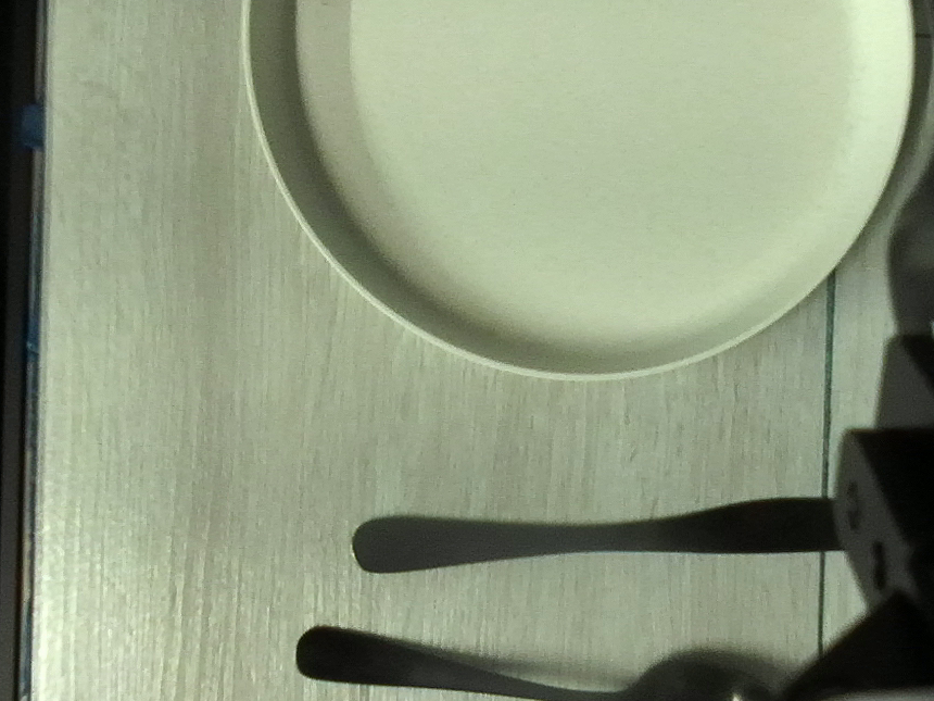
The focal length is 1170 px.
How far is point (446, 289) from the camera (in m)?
0.453
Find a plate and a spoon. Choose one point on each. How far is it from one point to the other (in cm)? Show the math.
Plate: at (579, 97), depth: about 45.8 cm
Spoon: at (688, 691), depth: about 46.2 cm
Gap across the image: about 23.7 cm
Depth gap = 46.2 - 45.8 = 0.4 cm
Total distance = sqrt(gap across the image^2 + depth gap^2) = sqrt(23.7^2 + 0.4^2) = 23.7 cm
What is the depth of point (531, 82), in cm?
45.6
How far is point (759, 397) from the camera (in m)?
0.468
